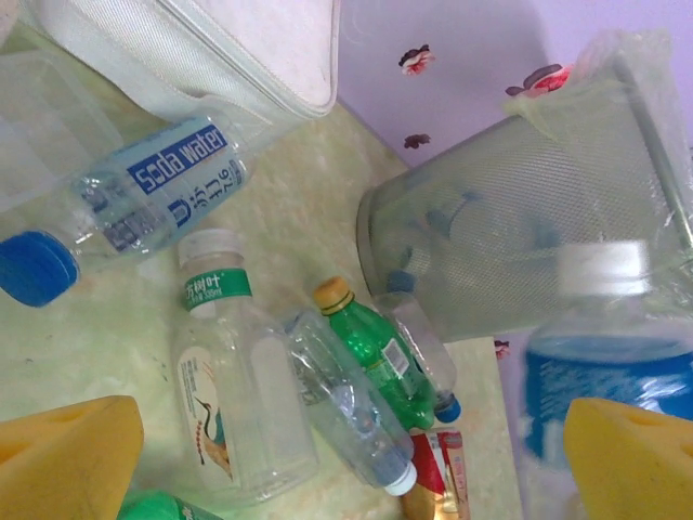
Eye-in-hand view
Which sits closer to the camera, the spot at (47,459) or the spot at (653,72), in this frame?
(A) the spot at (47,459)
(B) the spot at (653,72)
A
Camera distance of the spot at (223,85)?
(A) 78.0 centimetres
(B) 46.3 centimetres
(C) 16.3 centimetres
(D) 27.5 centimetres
D
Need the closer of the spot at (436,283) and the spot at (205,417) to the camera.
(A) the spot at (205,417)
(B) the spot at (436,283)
A
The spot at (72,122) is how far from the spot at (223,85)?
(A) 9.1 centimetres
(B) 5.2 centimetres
A
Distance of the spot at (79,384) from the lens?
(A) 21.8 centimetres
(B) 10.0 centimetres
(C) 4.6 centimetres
A
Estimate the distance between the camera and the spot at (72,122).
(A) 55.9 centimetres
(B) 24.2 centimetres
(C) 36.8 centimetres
B
